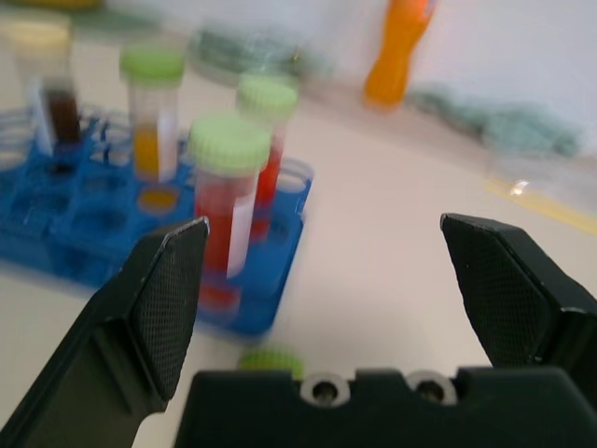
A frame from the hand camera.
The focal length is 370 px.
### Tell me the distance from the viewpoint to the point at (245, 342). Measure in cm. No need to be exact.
I'd estimate 21 cm.

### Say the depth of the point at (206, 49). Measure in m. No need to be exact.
0.54 m.

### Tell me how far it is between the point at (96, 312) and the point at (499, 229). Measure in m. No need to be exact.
Roughly 0.08 m in a straight line.

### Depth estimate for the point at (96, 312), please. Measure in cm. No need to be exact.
Depth: 6 cm.

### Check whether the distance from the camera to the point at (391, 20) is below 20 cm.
nope

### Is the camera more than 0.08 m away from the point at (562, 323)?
nope

